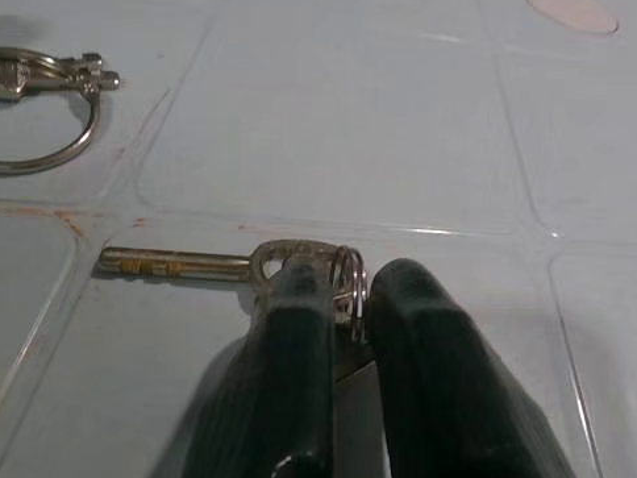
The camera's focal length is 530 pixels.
how far away is the single key at (199, 264) from the camera in this shot
Approximately 12.0 centimetres.
How far does pixel (535, 198) lie from the point of view of this shot?
Approximately 15.7 centimetres.
How far is pixel (535, 198) to the single key at (199, 264)?
Approximately 9.9 centimetres.
